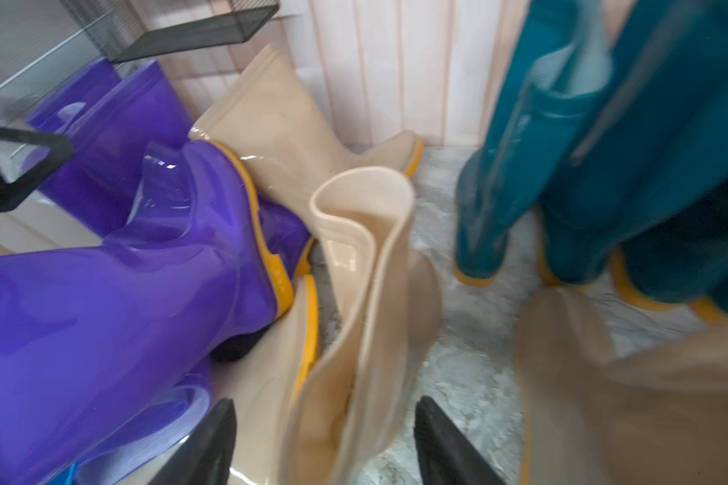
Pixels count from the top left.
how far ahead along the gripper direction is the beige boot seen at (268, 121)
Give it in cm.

approximately 35.7 centimeters

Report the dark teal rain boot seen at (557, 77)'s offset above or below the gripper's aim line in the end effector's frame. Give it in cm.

10.0 centimeters up

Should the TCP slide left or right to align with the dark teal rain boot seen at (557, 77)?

right

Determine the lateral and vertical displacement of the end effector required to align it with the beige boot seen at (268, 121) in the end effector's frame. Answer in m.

0.083 meters left; 0.063 meters up

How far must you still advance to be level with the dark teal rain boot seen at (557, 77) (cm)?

approximately 14.6 centimeters

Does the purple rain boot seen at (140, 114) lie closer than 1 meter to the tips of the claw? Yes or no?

yes

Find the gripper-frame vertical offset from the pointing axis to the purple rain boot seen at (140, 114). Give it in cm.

7.1 centimeters up

